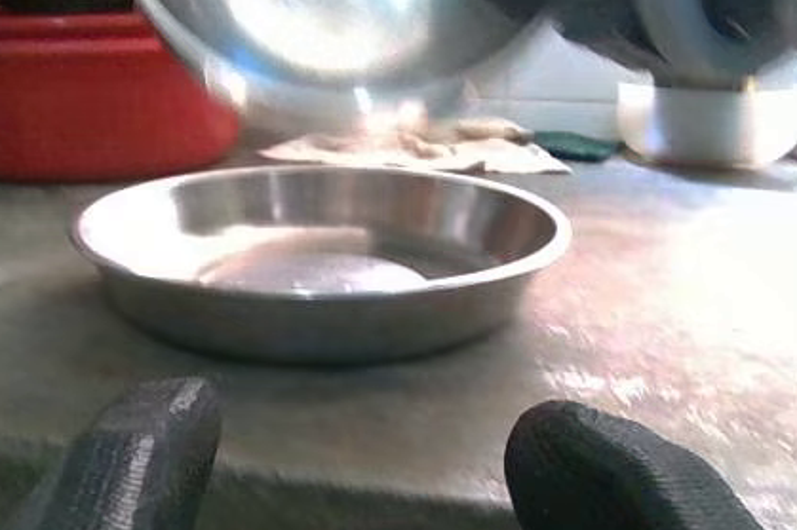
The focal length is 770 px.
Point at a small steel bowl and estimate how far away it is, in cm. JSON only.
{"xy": [303, 265], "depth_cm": 33.6}
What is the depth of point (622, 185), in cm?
51.9
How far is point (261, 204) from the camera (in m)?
0.362
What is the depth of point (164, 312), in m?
0.241
